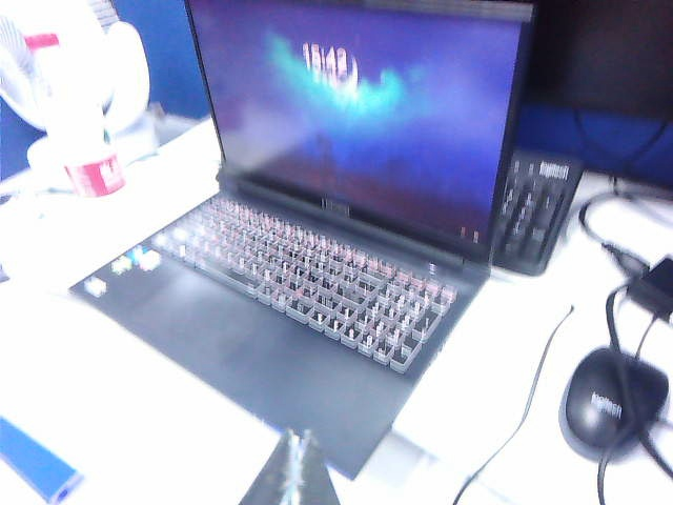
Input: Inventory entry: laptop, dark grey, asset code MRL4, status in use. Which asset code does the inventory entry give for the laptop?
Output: The laptop's asset code is MRL4.
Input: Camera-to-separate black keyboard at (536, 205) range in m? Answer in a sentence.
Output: The camera sees the separate black keyboard at (536, 205) at a depth of 0.508 m.
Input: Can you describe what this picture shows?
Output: An open laptop with a lit screen sits on a white desk, with a small white fan to its left and a separate keyboard, a black mouse and some cables to its right.
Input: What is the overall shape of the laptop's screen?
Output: Rectangular
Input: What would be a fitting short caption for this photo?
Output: Open laptop on a bright white desk
